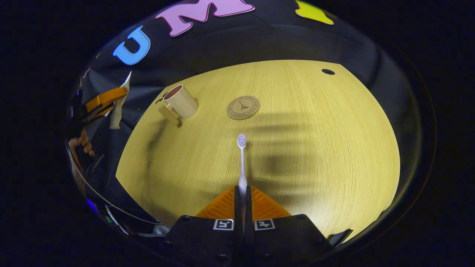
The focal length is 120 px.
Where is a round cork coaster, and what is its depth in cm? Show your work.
Location: (243, 108)
Opposite edges: (227, 113), (259, 102)
Span in pixels = √((259 − 227)² + (113 − 102)²) = 34 px
Actual span ≈ 9.0 cm
Distance = focal length × actual span / span in pixels = 120 × 9.0 / 34 = 31.8 cm
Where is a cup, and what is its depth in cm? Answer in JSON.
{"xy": [179, 99], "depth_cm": 30.1}
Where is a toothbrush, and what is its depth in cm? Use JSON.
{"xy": [241, 138], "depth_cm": 19.6}
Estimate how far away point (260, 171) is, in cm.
20.7
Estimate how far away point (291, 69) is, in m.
0.356
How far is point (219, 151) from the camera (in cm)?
25.7
